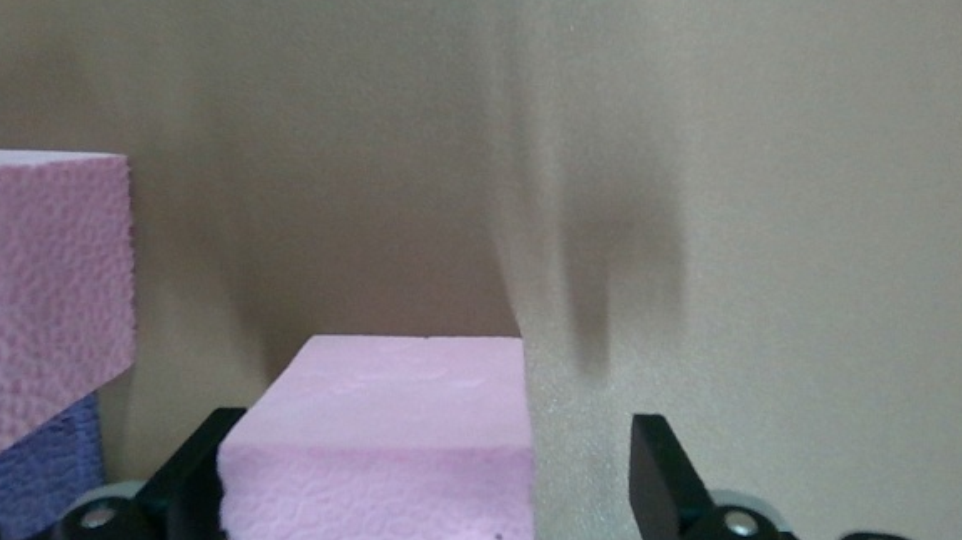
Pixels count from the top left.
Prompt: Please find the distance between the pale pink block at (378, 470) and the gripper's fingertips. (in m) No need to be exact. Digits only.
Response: 0.05

